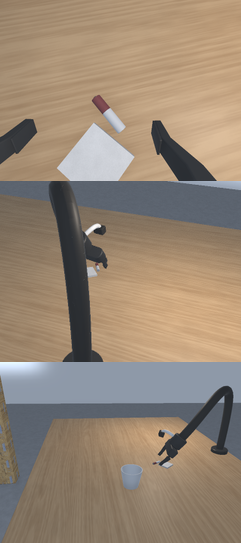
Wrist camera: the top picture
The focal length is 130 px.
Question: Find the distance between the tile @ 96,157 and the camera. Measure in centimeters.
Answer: approximately 12.3 cm

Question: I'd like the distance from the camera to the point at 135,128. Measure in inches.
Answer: approximately 5.3 in

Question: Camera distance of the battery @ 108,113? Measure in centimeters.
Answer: approximately 12.9 cm

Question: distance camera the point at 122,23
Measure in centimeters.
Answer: approximately 16.5 cm

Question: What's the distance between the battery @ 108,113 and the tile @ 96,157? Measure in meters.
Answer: approximately 0.043 m

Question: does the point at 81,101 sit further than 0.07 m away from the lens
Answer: yes

